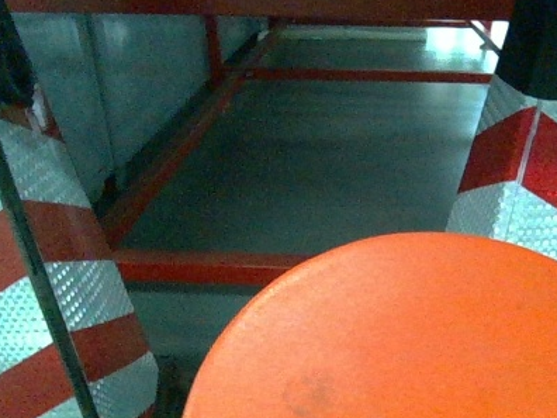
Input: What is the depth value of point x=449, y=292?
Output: 91 mm
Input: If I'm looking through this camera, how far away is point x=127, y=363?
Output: 658 mm
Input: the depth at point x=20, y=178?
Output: 501 mm
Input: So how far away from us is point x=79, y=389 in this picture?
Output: 564 mm
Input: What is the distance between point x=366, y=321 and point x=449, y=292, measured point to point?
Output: 16 mm
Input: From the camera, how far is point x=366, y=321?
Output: 87 mm
